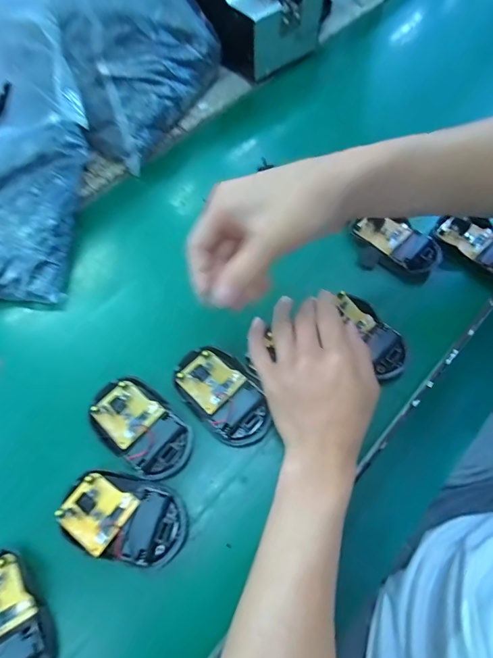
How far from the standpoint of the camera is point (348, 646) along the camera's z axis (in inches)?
15.37

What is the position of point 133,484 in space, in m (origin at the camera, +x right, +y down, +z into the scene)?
(-0.092, 0.127, 0.316)

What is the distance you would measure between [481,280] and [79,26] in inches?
20.68

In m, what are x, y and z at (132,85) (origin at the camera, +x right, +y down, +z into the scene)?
(-0.133, -0.285, 0.452)

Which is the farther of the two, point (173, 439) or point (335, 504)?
point (173, 439)

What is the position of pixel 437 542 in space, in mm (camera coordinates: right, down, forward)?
(201, 223, 405)

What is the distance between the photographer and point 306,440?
0.934 feet

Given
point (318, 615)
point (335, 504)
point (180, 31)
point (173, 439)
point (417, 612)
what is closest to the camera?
point (318, 615)

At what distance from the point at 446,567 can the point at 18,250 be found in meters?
0.519

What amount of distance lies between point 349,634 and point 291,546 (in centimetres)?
23.1

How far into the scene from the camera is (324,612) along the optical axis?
240 millimetres

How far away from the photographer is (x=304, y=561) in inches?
9.93

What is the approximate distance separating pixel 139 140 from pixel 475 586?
0.567 meters

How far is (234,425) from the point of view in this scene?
323 mm

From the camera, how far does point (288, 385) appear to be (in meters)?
0.288

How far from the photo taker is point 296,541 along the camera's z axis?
0.847ft

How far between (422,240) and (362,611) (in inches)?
15.51

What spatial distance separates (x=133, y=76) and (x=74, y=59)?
67 millimetres

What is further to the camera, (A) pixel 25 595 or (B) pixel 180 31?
(B) pixel 180 31

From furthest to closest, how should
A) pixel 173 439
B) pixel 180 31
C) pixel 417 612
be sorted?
pixel 180 31 > pixel 417 612 > pixel 173 439

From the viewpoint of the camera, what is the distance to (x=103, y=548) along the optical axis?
0.926 ft

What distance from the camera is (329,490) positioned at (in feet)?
0.897

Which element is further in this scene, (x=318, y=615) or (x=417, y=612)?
(x=417, y=612)
